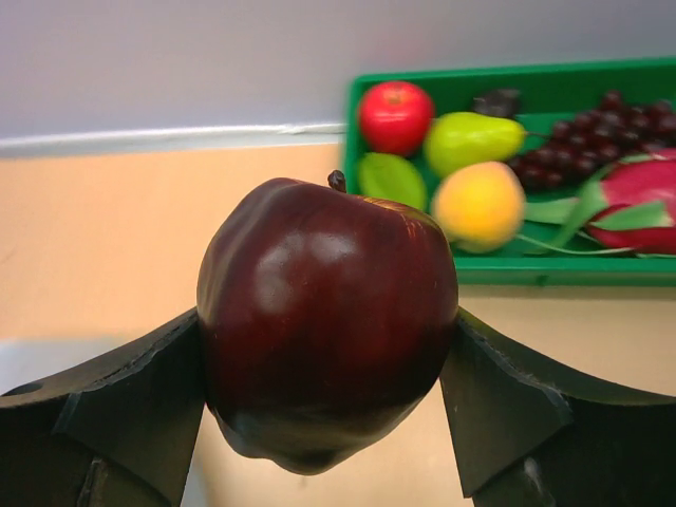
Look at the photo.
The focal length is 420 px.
Question: Estimate the camera's range to the green pear @ (472, 139). Use inches. Roughly is fine.
Answer: 16

Question: Estimate, in the real 3D scene, the distance from the dark red apple @ (327, 338) to the green pear @ (472, 139). Use inches. Roughly is fine.
Answer: 14

Question: So how far away from us is the orange fruit @ (481, 204) in this picture, in inches? Roughly is fine.
Answer: 14

Question: i need the depth for the pink dragon fruit @ (643, 190)
Use inches. Roughly is fine.
Answer: 13

Question: Could you estimate how far the green tray @ (507, 270) is from the camera, in inches? Roughly is fine.
Answer: 13

